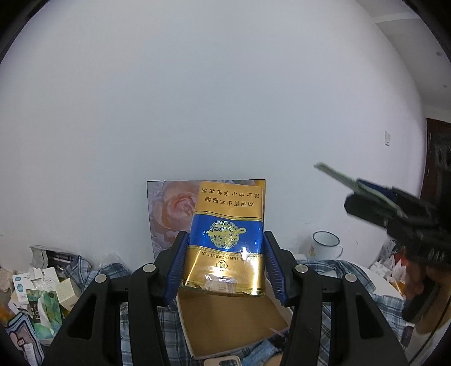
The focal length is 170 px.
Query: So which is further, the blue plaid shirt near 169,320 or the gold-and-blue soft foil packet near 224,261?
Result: I'd go with the blue plaid shirt.
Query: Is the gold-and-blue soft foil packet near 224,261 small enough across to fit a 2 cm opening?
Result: no
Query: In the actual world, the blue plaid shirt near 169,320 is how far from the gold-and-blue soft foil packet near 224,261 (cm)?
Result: About 36.0 cm.
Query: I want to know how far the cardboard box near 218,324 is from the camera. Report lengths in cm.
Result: It's 30.8 cm away.
